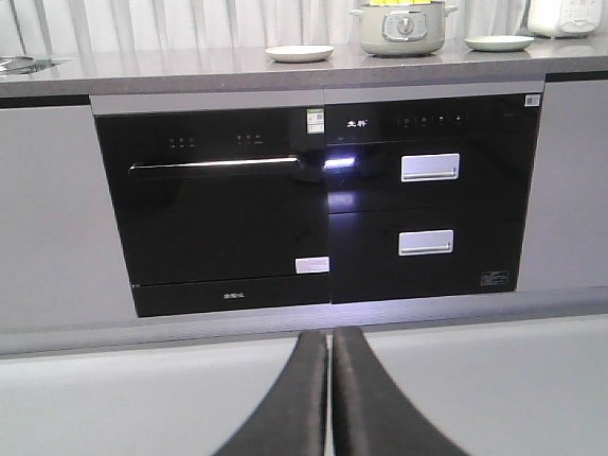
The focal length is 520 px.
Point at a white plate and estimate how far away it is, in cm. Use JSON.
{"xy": [283, 53], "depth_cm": 142.5}
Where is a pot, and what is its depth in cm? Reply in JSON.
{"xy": [394, 31], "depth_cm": 139.4}
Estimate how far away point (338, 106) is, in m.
1.362
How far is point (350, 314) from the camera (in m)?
1.653
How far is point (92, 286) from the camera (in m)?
1.517
